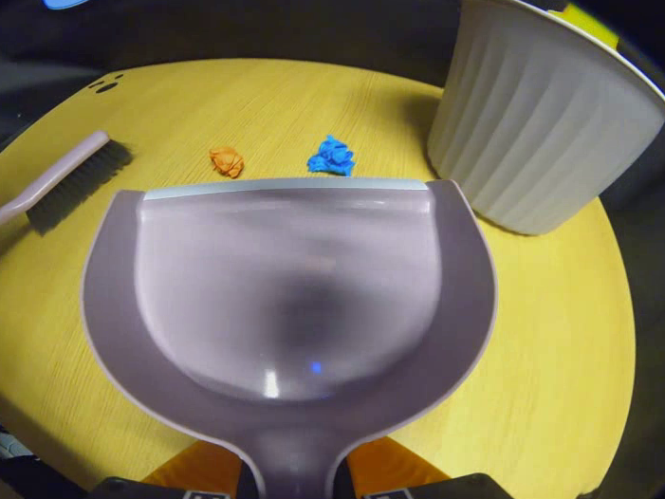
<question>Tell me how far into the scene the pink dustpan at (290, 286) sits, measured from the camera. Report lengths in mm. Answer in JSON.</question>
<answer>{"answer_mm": 171}</answer>
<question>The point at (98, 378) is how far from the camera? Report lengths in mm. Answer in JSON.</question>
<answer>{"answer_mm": 161}</answer>
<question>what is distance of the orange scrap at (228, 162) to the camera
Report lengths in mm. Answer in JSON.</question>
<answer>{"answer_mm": 268}</answer>
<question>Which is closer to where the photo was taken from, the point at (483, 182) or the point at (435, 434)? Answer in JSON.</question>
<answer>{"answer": "point at (435, 434)"}</answer>
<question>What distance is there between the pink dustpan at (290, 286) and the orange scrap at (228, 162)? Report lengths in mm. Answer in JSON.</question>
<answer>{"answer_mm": 171}</answer>
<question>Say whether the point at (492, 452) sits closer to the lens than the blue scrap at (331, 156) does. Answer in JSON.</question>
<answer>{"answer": true}</answer>
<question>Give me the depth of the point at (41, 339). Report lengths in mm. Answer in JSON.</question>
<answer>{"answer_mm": 167}</answer>
